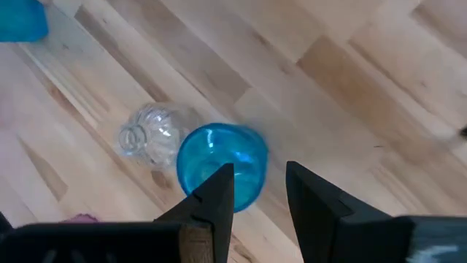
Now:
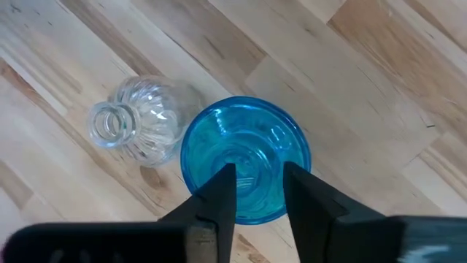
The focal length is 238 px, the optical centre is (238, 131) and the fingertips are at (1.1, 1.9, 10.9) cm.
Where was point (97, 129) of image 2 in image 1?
[120, 142]
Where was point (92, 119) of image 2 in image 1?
[117, 135]
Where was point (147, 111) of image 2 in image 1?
[156, 129]
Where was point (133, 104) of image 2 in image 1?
[146, 124]
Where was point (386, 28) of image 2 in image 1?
[341, 69]
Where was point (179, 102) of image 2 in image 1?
[181, 122]
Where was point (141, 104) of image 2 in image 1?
[152, 124]
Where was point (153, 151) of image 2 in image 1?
[160, 159]
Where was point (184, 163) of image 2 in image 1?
[179, 170]
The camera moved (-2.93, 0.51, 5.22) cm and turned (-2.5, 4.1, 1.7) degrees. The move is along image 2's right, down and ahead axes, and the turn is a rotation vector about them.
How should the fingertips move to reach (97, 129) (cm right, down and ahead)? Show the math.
Match in image 1: (120, 142)
Lens distortion: small
Without the rotation = (120, 142) rotated by (2.5, -4.1, -1.7) degrees = (98, 136)
Disparity in y = 136 - 129 = 7 px, too small to triangulate
Depth by eye ≈ 14.1 cm
Right of the camera = (x - centre x) · depth / focal length = (97 - 238) · 14.1 / 238 = -8.4 cm
Down from the camera = (y - centre y) · depth / focal length = (129 - 131) · 14.1 / 238 = -0.1 cm
Offset = (right, down, depth) - fingertips = (-8.4, -0.1, 14.1) - (1.1, 1.9, 10.9) = (-9.5, -2.0, 3.2) cm
Would the fingertips close on that exact spot? no
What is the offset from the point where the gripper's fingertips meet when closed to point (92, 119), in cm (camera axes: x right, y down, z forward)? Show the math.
Match in image 1: (117, 135)
Lens distortion: small
Without the rotation = (117, 135) rotated by (2.5, -4.1, -1.7) degrees = (95, 129)
Disparity in y = 129 - 119 = 10 px
Pixels from centre = 129 - 131 = -2 px
Depth = (focal length · move down - pixels from centre · move ahead) / disparity = (238 · 0.51 - (-2) · 5.22) / 10 = (121.38 - (-10.44)) / 10 = 131.82 / 10 = 13.2 cm
Right of the camera = (x - centre x) · depth / focal length = (92 - 238) · 13.2 / 238 = -8.1 cm
Down from the camera = (y - centre y) · depth / focal length = (119 - 131) · 13.2 / 238 = -0.7 cm
Offset = (right, down, depth) - fingertips = (-8.1, -0.7, 13.2) - (1.1, 1.9, 10.9) = (-9.2, -2.6, 2.3) cm
Would the fingertips close on that exact spot? no
